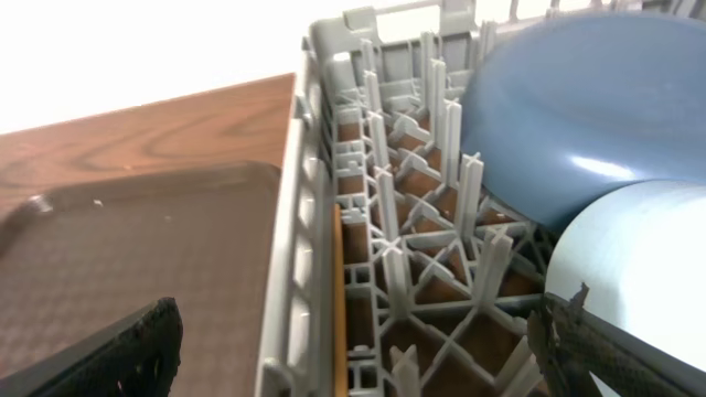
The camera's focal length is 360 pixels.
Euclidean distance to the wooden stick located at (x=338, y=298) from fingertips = 15 centimeters
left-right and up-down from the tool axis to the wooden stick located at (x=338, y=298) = left 1 centimeter, down 9 centimeters
